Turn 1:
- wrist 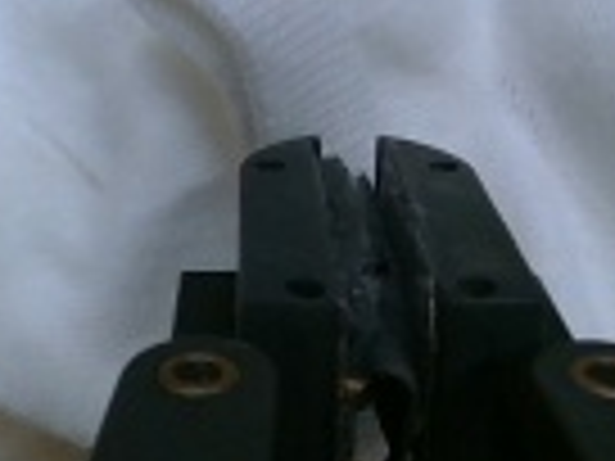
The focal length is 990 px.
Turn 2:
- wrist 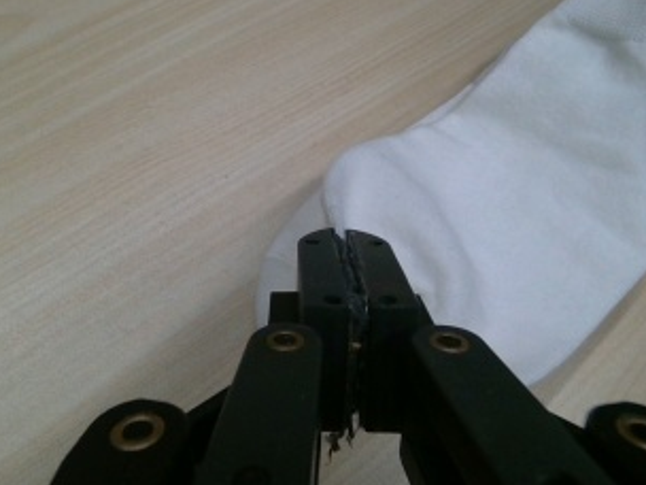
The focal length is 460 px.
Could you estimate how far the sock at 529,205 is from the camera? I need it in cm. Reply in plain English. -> 15.5cm.
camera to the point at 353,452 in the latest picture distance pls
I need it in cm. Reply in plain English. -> Close to 12.2cm.
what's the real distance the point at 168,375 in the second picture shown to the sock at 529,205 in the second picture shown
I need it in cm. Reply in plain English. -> Around 12.5cm, point to point.
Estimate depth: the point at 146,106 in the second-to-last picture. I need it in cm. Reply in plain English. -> About 10.7cm.
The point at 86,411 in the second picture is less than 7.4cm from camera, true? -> No
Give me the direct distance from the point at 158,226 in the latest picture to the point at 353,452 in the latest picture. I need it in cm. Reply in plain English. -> roughly 8.7cm
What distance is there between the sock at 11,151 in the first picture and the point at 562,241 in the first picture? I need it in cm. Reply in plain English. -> About 6.0cm apart.
